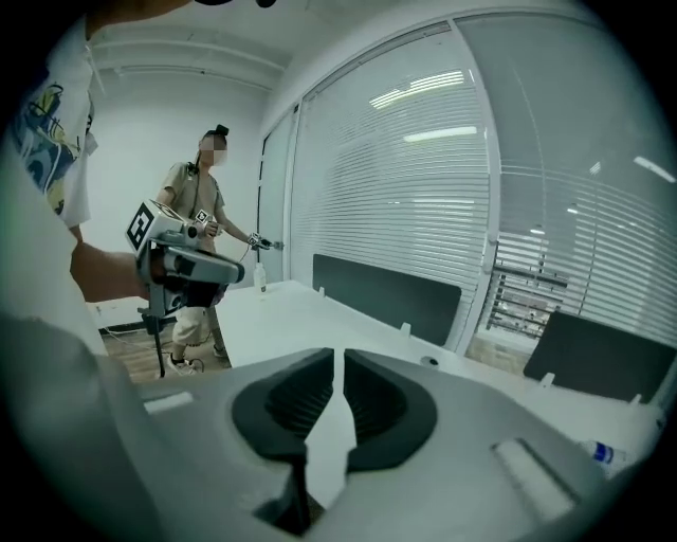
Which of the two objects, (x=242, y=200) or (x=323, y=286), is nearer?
(x=323, y=286)

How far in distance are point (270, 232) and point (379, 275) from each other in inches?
54.24

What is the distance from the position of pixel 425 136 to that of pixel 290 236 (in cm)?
110.2

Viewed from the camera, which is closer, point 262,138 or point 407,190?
point 407,190

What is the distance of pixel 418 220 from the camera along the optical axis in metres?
0.558

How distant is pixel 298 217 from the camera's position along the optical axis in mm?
1139

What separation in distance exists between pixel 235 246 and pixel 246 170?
1.014 m

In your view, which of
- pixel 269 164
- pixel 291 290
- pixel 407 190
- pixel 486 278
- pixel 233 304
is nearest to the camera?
pixel 486 278

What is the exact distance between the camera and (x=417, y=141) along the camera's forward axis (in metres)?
0.503

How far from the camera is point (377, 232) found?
0.694m

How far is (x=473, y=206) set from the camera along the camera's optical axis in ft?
1.363

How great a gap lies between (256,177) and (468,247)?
2374mm

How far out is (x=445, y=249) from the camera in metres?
0.498

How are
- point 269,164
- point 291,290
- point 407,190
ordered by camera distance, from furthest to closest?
point 269,164, point 291,290, point 407,190

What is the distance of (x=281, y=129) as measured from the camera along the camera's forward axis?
133.4cm

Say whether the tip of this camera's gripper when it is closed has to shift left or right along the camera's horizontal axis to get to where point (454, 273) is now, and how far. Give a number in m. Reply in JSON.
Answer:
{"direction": "right", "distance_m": 0.406}

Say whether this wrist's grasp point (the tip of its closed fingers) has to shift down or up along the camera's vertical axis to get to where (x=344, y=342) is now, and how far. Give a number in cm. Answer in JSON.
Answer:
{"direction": "down", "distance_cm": 21.9}

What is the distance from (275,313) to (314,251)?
478 mm

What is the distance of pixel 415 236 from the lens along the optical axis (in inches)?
22.59

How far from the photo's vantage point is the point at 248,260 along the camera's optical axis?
6.325 feet

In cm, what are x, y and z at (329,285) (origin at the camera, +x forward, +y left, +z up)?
(91.4, 5.4, -9.7)

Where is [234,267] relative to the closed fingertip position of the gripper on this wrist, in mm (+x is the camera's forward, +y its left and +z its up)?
(70, 122, 55)

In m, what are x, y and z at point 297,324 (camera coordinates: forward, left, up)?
(0.648, 0.175, -0.238)

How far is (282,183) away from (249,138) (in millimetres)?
1307

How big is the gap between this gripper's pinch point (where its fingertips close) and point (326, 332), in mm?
538

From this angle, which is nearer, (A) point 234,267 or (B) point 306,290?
(A) point 234,267

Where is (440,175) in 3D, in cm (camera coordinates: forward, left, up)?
(47.4, -36.9, 33.9)
